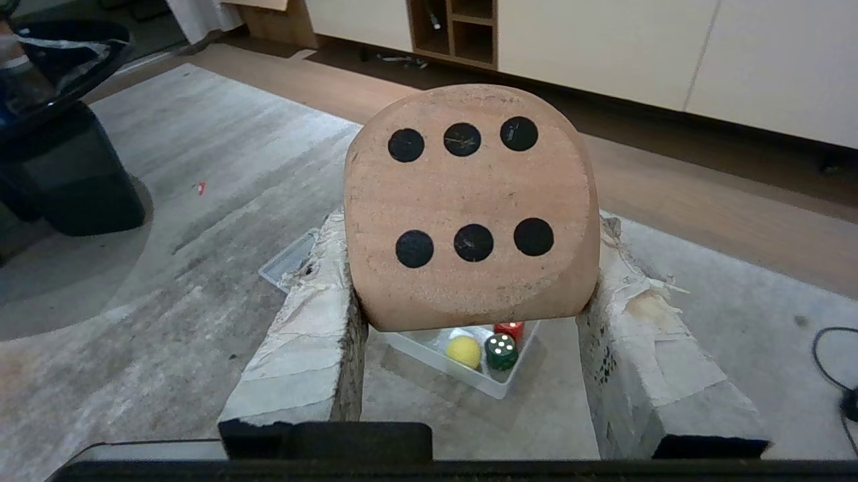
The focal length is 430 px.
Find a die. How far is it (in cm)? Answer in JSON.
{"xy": [501, 350], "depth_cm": 75.3}
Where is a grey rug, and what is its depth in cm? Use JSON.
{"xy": [162, 302], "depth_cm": 98.8}
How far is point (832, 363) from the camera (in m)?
0.75
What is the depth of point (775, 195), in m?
1.05
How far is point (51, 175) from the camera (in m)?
1.05
